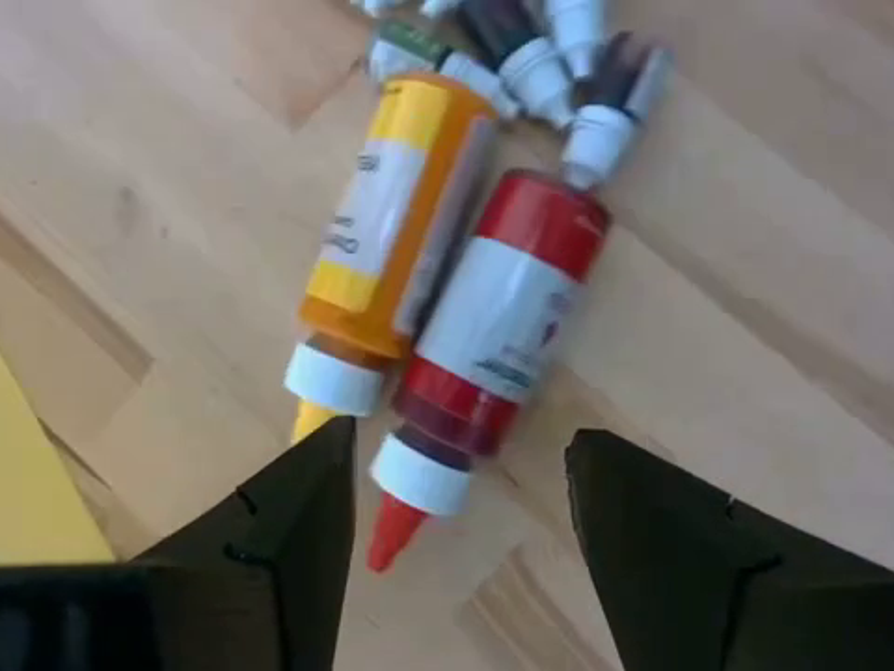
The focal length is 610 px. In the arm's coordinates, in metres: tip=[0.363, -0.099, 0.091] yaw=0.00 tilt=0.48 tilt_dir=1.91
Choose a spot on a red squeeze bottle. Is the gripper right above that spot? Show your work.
Red squeeze bottle: at (494, 325)
Going straight down, the gripper lands at: (487, 432)
Error right in the picture: about 0.003 m
Error up in the picture: about 0.028 m
Picture right, in the arm's axes = (cos(yaw), sin(yaw)) = (cos(0.00), sin(0.00)) = (1.000, 0.000)
Picture up, in the arm's axes = (-sin(yaw), cos(yaw)) = (0.000, 1.000)
Move = error right * picture right + error up * picture up = 0.003 * (1.000, 0.000) + 0.028 * (0.000, 1.000) = (0.003, 0.028) m
New position = tip + move = (0.363, -0.099) + (0.003, 0.028) = (0.366, -0.071) m
Length of the move = sqrt(0.003^2 + 0.028^2) = 0.028 m
Lined up (within 0.02 m)? 0.028 >= 0.02, so no
